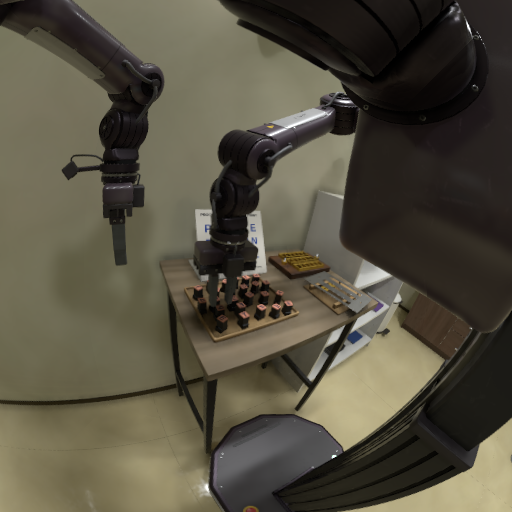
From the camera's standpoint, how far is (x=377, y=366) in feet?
4.311

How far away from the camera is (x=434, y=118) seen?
8.4 cm

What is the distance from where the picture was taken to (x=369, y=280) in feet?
3.011

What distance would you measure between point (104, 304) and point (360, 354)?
5.417 feet

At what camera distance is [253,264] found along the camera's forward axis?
1.357 ft

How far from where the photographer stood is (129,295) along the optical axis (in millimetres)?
654

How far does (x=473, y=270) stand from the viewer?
87mm

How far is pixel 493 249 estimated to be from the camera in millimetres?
71

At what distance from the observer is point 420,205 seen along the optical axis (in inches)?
4.33

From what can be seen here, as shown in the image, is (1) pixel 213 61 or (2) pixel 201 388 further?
(2) pixel 201 388

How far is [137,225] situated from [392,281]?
153.0cm

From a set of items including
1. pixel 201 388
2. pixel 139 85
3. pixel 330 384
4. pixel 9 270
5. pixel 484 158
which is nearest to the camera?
pixel 484 158

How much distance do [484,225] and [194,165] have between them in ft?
2.145

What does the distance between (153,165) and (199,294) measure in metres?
0.376

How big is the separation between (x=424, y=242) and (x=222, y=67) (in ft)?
2.275

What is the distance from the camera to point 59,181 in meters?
0.394

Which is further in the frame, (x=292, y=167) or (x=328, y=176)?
(x=328, y=176)

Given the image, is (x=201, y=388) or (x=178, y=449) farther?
(x=201, y=388)

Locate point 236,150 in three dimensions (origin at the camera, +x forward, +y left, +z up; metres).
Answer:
(0.289, 0.028, 0.151)

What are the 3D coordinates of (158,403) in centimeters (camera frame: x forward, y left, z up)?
(86.4, 49.6, -75.1)

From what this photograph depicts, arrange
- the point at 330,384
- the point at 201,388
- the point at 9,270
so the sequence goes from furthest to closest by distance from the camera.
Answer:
the point at 330,384, the point at 201,388, the point at 9,270

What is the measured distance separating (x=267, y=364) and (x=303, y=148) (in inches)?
47.64

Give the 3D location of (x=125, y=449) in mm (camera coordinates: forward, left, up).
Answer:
(578, 581, -862)
